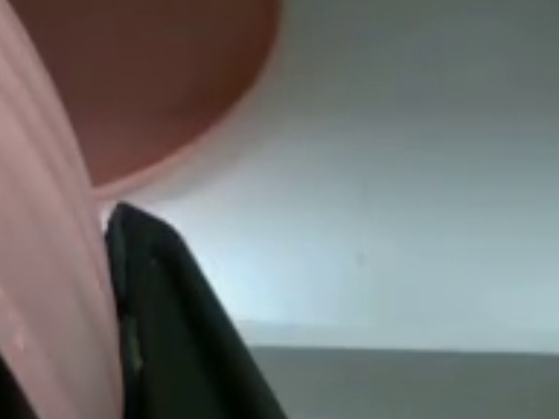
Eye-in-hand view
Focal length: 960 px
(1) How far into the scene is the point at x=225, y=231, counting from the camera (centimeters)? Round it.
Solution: 32 cm
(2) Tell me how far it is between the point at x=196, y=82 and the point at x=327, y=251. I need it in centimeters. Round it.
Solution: 7 cm
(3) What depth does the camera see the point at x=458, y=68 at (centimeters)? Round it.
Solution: 35 cm
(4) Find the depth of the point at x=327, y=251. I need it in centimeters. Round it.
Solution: 32 cm
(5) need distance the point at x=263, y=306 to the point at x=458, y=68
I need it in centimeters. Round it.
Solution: 11 cm
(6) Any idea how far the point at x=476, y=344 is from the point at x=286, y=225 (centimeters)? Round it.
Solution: 7 cm
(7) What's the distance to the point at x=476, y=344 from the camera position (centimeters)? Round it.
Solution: 30 cm
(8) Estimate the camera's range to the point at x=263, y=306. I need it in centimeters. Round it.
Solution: 31 cm
